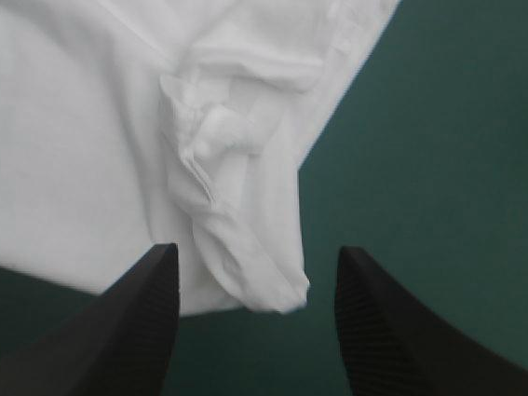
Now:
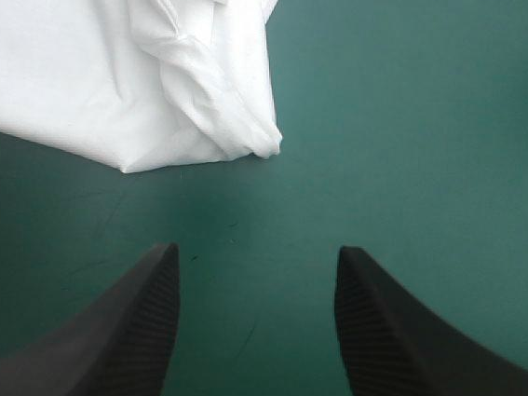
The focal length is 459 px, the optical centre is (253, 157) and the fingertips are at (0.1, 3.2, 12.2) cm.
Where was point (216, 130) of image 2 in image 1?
[244, 295]
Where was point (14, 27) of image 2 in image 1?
[55, 176]
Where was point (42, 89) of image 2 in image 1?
[79, 238]
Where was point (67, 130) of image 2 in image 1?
[100, 280]
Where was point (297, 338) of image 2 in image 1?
out of view
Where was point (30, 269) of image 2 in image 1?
out of view
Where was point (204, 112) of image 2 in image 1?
[233, 277]
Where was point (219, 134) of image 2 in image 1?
[247, 298]
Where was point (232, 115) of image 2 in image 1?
[261, 281]
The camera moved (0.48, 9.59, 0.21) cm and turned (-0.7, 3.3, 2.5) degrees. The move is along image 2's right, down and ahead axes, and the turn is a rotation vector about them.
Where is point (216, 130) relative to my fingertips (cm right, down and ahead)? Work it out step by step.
Match in image 1: (244, 295)
Lens distortion: small
Corrected for the turn = (244, 295) rotated by (0.7, -3.3, -2.5) degrees = (223, 290)
Shift in y = 290 - 130 = 160 px
Pixels from centre = 290 - 157 = 133 px
Depth = (focal length * move down - pixels from centre * move ahead) / shift = (459 * 9.59 - 133 * 0.21) / 160 = (4401.81 - 27.93) / 160 = 4373.88 / 160 = 27.3 cm
Right of the camera = (x - centre x) * depth / focal length = (216 - 253) * 27.3 / 459 = -2.2 cm
Down from the camera = (y - centre y) * depth / focal length = (130 - 157) * 27.3 / 459 = -1.6 cm
Offset = (right, down, depth) - fingertips = (-2.2, -1.6, 27.3) - (0.1, 3.2, 12.2) = (-2.3, -4.8, 15.1) cm
Between the fingers? no
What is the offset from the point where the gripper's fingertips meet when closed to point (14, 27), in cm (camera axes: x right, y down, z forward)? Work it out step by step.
Match in image 1: (55, 176)
Lens distortion: small
Corrected for the turn = (55, 176) rotated by (0.7, -3.3, -2.5) degrees = (24, 180)
Shift in y = 180 - 27 = 153 px
Pixels from centre = 180 - 157 = 23 px
Depth = (focal length * move down - pixels from centre * move ahead) / shift = (459 * 9.59 - 23 * 0.21) / 153 = (4401.81 - 4.83) / 153 = 4396.98 / 153 = 28.7 cm
Right of the camera ≈ -14.7 cm
Down from the camera ≈ -8.1 cm
Offset = (right, down, depth) - fingertips = (-14.7, -8.1, 28.7) - (0.1, 3.2, 12.2) = (-14.8, -11.3, 16.5) cm
Between the fingers? no
